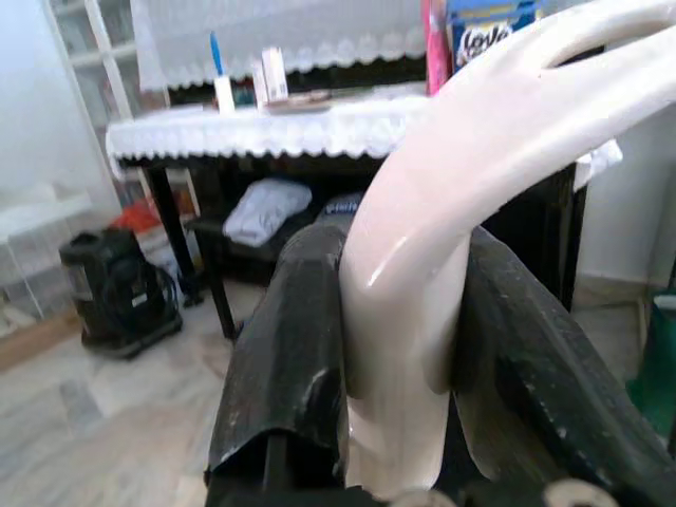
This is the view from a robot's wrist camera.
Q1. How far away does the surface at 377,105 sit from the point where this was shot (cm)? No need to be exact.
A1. Measured from the camera, the surface at 377,105 is 94 cm away.

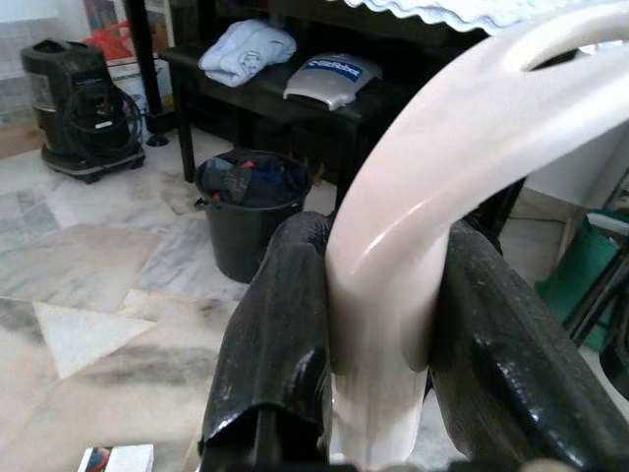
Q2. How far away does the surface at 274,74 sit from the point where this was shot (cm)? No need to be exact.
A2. Measured from the camera, the surface at 274,74 is 103 cm away.

